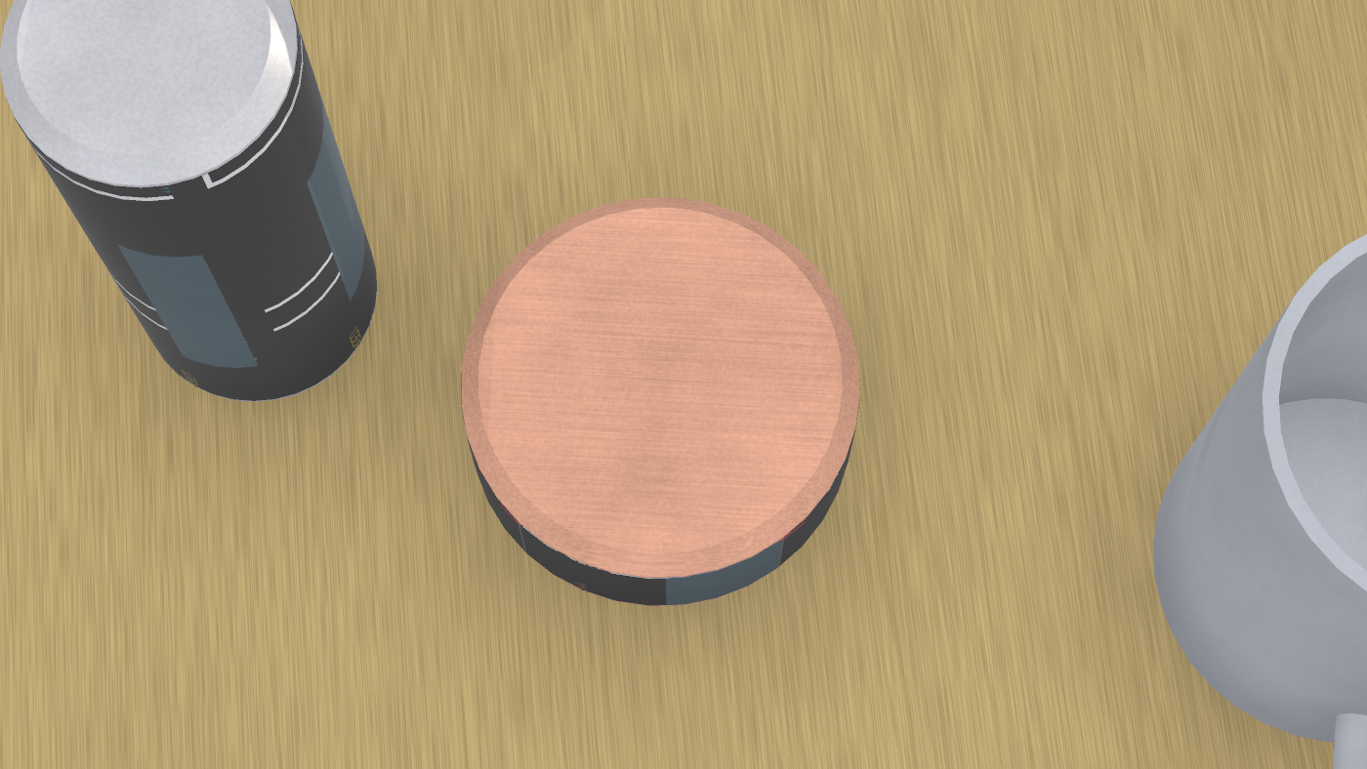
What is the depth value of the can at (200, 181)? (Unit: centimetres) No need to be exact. 44cm.
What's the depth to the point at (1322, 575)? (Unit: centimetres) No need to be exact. 45cm.
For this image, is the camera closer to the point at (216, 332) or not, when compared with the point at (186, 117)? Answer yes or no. No.
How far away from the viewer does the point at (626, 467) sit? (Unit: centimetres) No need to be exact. 52cm.
